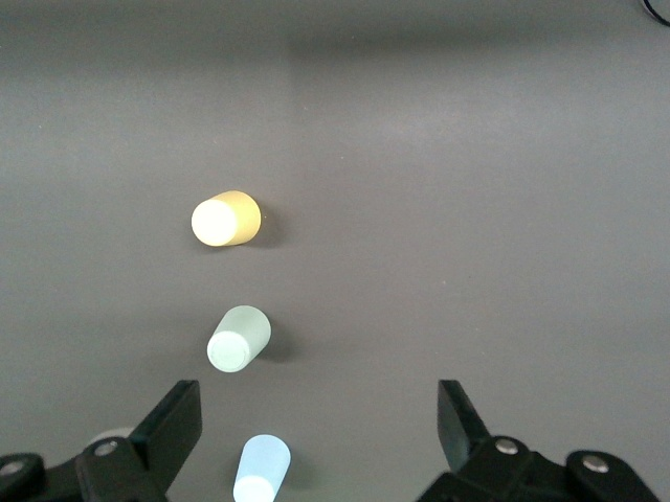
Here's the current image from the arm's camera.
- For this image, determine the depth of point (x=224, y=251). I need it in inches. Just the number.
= 23.0
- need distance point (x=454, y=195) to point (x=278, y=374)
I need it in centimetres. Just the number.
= 36.9
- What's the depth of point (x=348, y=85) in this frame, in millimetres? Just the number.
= 540
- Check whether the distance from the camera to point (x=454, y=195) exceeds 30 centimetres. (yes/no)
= Yes.
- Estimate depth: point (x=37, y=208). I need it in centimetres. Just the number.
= 58.0
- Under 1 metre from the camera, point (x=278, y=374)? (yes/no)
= Yes.
